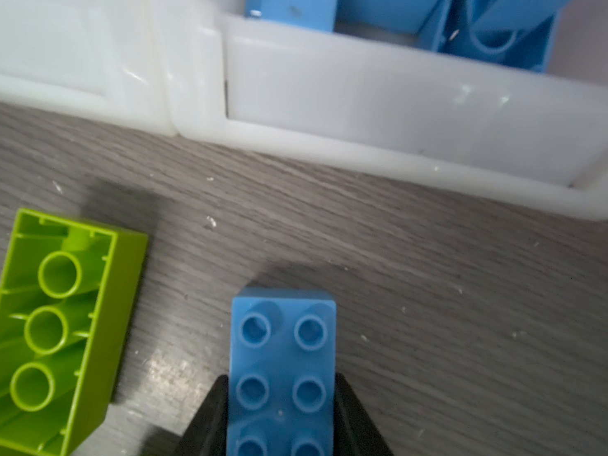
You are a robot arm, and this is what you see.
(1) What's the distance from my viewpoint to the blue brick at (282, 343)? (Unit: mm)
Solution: 80 mm
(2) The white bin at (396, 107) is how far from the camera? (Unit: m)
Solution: 0.065 m
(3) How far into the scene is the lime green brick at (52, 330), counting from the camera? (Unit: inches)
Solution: 3.2 in
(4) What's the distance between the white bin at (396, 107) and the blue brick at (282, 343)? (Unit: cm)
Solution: 6.5 cm
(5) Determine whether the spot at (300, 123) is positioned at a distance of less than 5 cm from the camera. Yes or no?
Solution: no
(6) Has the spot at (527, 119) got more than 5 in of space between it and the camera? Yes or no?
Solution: no
